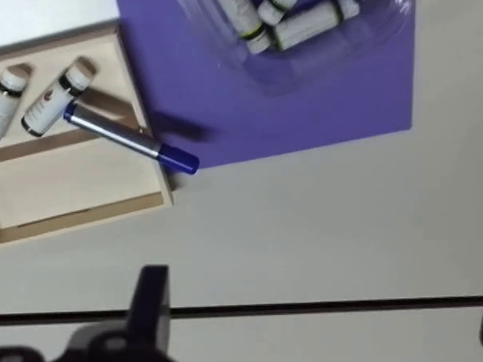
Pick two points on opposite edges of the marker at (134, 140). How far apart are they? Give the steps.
Physical size ≈ 12.9 cm
Opposite edges: (65, 109), (197, 169)
Apparent size = sqrt((197 - 65)^2 + (169 - 109)^2) = 145 px
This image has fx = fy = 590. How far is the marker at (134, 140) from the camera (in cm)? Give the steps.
Distance = focal length * physical size / apparent size = 590 * 12.9 / 145 = 52.5 cm
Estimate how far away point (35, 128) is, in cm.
53.5
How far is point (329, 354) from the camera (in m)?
0.791
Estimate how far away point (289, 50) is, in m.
0.524
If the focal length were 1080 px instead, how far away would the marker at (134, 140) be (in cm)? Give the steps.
Distance = focal length * physical size / apparent size = 1080 * 12.9 / 145 = 96.1 cm
